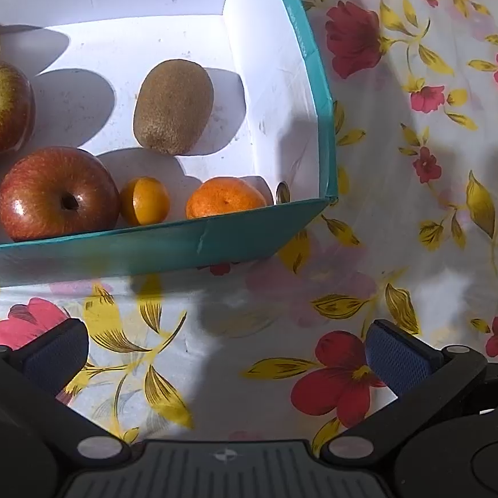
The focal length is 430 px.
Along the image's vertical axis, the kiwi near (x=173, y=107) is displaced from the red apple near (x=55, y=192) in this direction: up.
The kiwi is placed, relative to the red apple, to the right in this shot.
